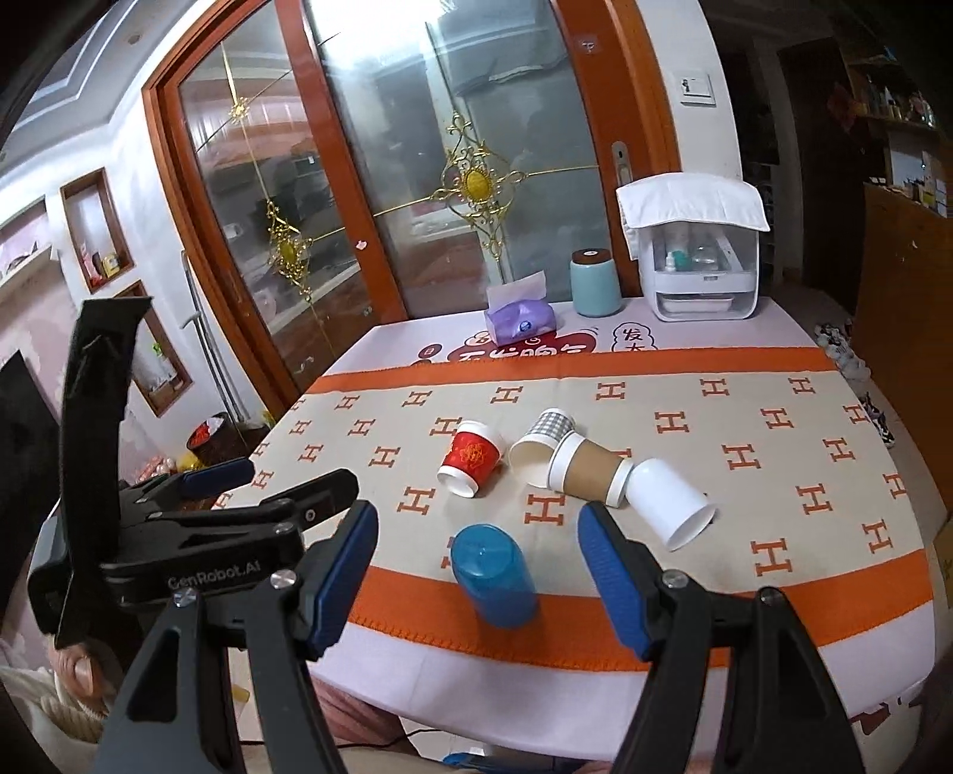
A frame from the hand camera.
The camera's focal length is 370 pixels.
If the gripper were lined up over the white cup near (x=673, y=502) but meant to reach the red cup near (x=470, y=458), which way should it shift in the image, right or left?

left

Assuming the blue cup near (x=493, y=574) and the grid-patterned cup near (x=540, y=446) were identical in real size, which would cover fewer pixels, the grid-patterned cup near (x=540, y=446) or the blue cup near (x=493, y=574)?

the grid-patterned cup

